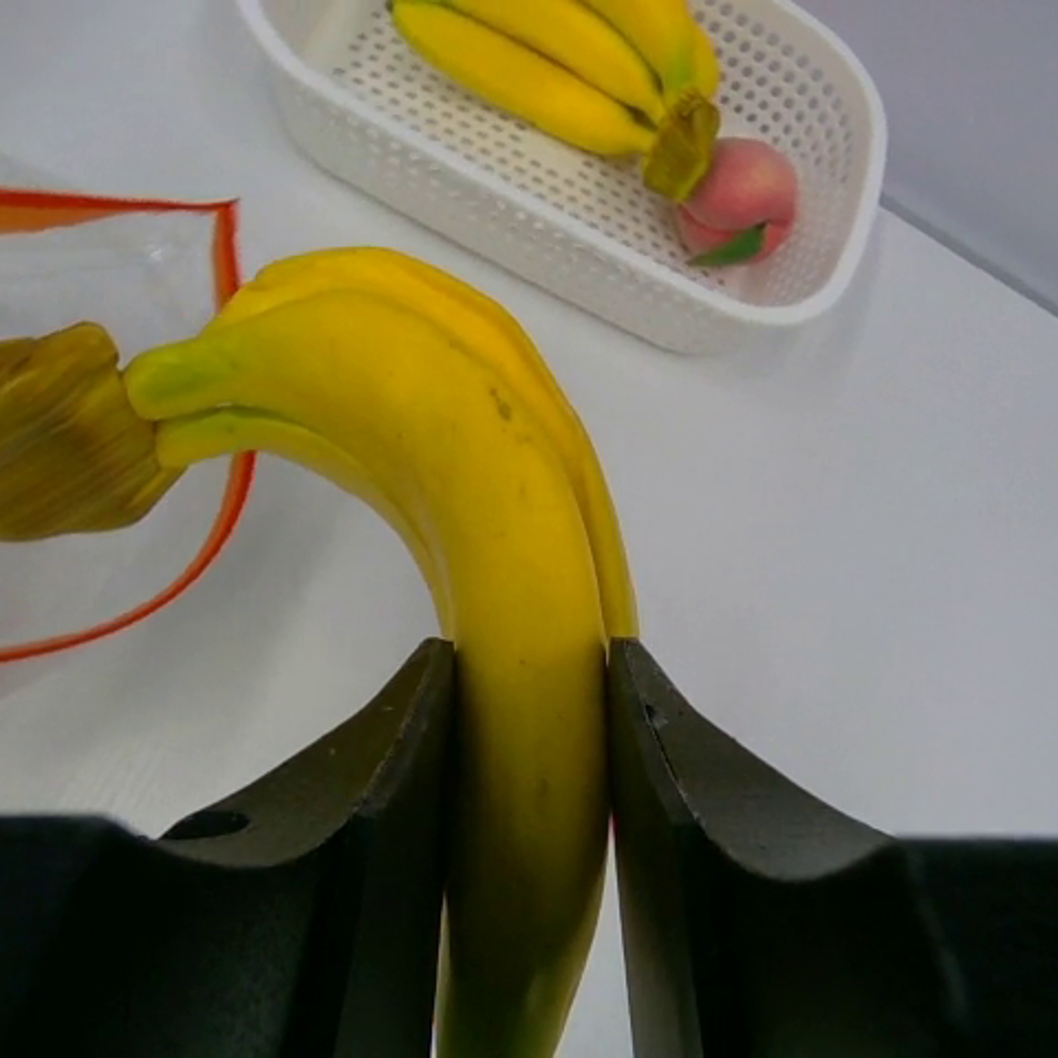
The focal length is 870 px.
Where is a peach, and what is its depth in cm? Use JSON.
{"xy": [735, 219], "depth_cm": 49.6}
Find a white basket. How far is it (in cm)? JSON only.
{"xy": [567, 219], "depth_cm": 42.2}
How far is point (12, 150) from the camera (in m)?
0.430
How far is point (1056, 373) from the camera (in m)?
0.640
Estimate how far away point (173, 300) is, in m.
0.434
